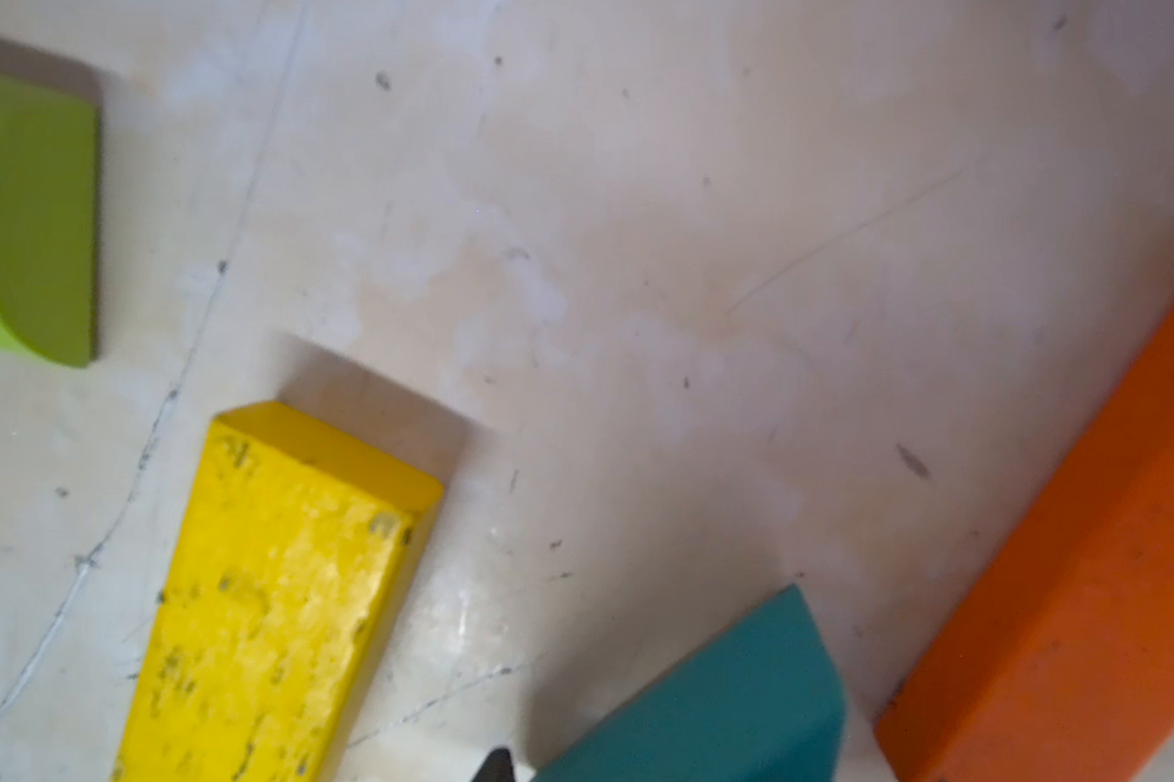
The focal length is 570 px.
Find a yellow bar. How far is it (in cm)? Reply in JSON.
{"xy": [258, 673], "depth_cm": 8.4}
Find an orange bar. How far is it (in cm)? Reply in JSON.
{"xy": [1165, 533], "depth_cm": 8.0}
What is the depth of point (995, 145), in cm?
8.1
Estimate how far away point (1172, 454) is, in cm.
7.8
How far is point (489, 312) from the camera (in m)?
0.09
